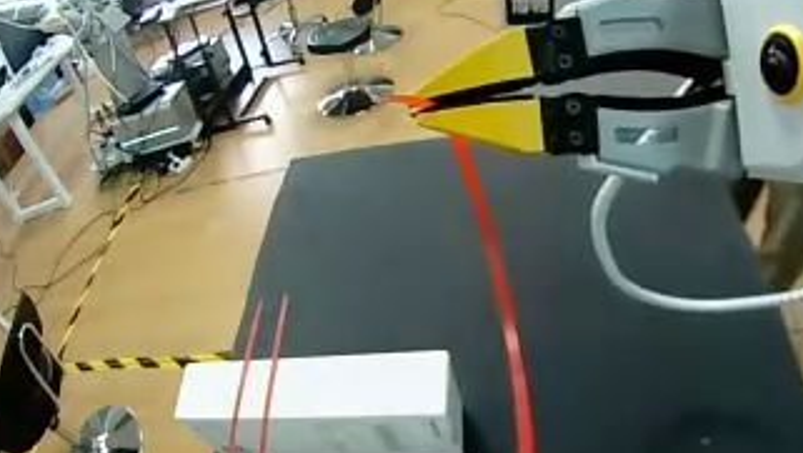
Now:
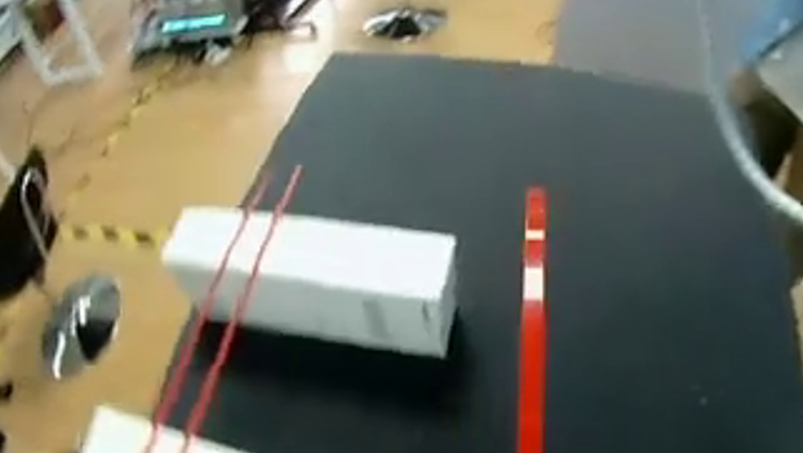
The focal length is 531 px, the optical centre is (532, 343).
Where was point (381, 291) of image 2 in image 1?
[389, 415]
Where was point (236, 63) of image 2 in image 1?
[200, 168]
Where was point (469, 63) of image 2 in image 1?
[426, 145]
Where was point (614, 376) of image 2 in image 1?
[627, 439]
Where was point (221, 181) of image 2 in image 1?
[211, 293]
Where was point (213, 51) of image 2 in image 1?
[176, 160]
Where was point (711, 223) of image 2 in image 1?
[692, 261]
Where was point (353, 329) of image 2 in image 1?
[371, 448]
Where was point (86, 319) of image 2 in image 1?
[108, 451]
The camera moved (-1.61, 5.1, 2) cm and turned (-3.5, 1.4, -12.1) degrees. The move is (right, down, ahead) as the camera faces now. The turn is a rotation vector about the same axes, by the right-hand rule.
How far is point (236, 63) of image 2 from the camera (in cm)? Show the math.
In image 1: (200, 168)
Lens distortion: too large to triangulate
Estimated depth: about 193.0 cm
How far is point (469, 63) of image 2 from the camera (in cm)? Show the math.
In image 1: (426, 145)
Lens distortion: too large to triangulate
Estimated depth: about 75.7 cm
